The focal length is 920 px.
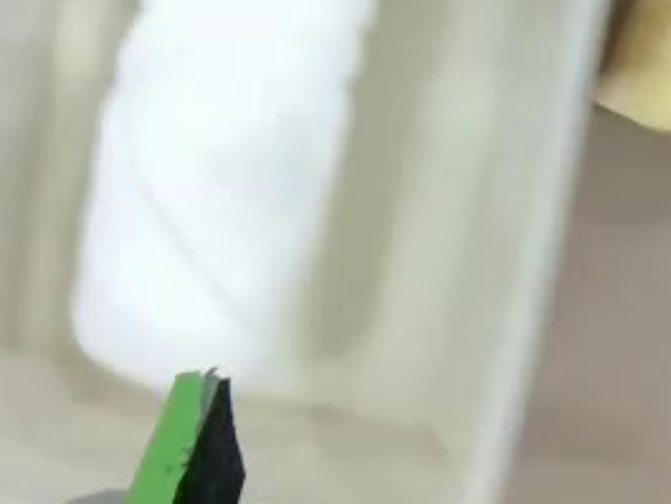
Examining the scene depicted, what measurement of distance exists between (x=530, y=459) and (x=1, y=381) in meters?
0.234

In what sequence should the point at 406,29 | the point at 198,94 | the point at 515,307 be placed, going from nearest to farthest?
the point at 515,307 → the point at 198,94 → the point at 406,29

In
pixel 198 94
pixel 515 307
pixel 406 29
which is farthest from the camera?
pixel 406 29

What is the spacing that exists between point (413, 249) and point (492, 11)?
0.349ft

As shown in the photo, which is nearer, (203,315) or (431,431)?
(203,315)

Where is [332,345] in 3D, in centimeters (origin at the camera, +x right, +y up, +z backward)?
(-0.2, -4.1, -40.1)

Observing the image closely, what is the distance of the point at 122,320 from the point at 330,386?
0.107 m

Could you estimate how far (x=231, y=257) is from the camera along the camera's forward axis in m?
0.330

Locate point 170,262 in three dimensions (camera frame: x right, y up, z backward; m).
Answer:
(-0.059, -0.004, -0.328)

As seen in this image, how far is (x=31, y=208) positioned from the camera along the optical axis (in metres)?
0.399

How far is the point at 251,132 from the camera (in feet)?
1.061

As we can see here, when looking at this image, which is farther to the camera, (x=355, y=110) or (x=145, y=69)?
(x=355, y=110)

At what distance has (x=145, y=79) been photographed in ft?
1.067

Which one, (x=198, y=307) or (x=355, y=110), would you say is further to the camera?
(x=355, y=110)

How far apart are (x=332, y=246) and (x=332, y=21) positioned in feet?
0.352

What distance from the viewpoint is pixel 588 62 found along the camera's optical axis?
0.241 metres

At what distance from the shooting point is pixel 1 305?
0.393m

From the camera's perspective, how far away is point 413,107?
14.98 inches

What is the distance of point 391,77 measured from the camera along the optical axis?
14.92 inches

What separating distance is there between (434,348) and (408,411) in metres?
0.031

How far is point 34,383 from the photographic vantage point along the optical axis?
14.90 inches

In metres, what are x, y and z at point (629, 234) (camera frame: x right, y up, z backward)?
(0.127, 0.006, -0.384)

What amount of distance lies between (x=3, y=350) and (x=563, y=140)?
0.893ft
